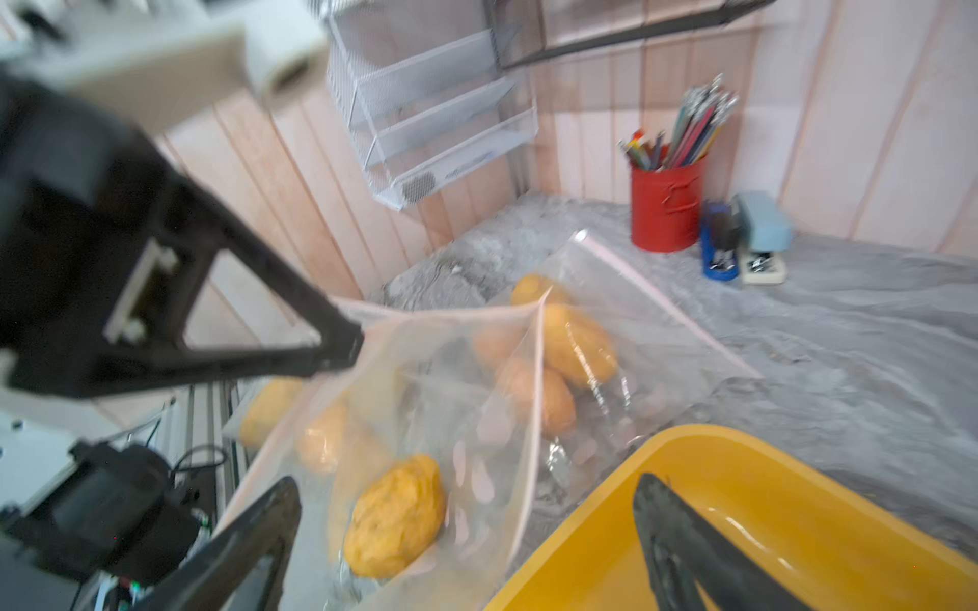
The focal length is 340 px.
If I widen the canvas only on the side where the potato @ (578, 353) lies relative to the gripper, do I extend the right or left edge?
Answer: Right.
If an object at the centre and the yellow tray @ (850, 558) were listed from left to right, would the yellow tray @ (850, 558) be listed after or before the centre object?
Answer: After.
